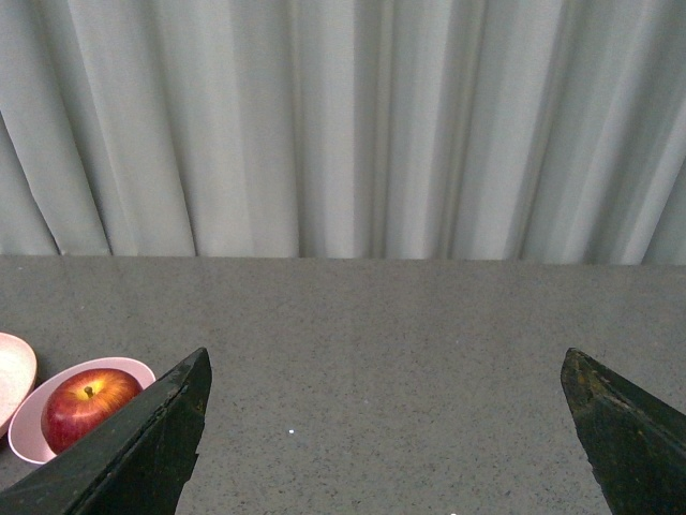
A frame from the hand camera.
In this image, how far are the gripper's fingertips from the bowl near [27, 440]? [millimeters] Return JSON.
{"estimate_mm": 428}
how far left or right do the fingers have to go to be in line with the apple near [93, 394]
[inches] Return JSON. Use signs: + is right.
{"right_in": -8.5}
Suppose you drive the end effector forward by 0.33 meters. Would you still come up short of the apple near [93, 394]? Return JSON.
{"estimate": false}
